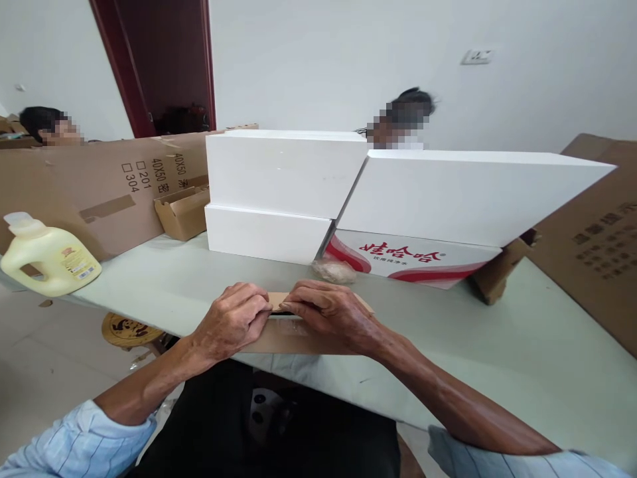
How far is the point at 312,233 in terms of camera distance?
0.613 meters

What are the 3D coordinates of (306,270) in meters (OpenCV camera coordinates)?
(-0.040, 0.127, 0.678)

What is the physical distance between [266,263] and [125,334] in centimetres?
58.2

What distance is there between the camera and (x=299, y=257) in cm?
67.2

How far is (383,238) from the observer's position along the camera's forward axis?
0.640 meters

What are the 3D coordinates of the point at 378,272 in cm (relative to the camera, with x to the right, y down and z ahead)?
(16.0, 13.1, 74.0)

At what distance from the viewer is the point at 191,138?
58.1 cm

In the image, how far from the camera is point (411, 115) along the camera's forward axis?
1.207 meters

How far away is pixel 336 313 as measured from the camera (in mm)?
261

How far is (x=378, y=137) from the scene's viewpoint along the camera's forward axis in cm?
135.7

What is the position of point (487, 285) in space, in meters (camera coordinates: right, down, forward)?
(0.390, 0.155, 0.726)

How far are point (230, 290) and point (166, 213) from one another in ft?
1.743

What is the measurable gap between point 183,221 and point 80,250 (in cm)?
31.4

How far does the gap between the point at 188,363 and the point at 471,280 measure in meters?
0.798

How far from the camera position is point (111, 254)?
1.568ft

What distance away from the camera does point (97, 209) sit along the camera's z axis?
39.7 centimetres

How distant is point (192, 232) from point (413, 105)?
1.252m

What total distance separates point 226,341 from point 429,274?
0.627 meters
